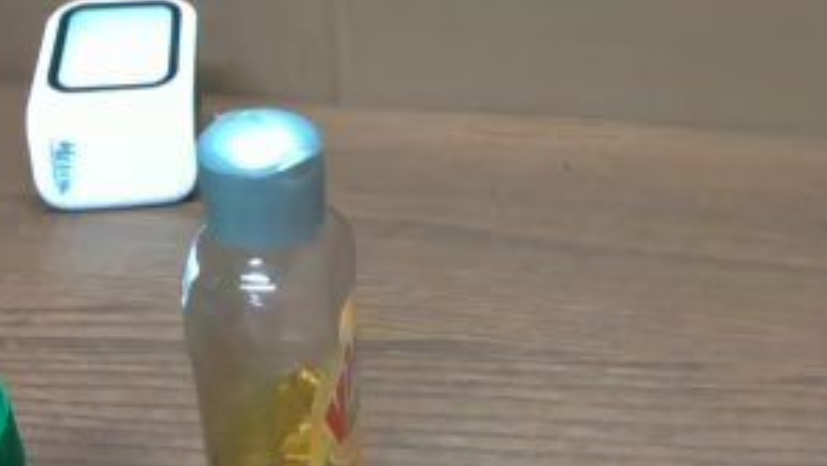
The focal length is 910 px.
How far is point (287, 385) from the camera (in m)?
0.231
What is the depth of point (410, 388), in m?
0.382
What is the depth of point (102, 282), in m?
0.449
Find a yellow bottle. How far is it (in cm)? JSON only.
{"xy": [273, 268], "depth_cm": 22.5}
